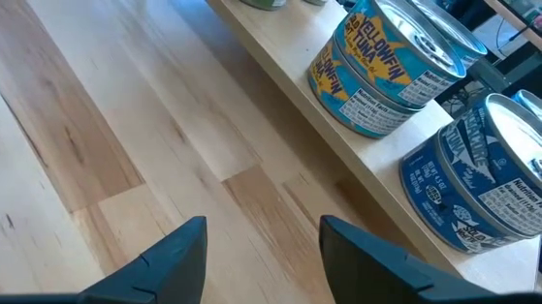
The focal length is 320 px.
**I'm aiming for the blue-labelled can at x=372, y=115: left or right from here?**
right

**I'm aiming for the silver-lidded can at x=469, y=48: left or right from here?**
right

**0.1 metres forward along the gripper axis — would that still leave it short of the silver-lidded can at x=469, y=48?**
yep

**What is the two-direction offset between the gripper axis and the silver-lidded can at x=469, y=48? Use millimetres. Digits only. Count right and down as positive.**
[168, -63]

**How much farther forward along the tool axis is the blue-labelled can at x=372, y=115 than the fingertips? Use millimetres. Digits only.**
119

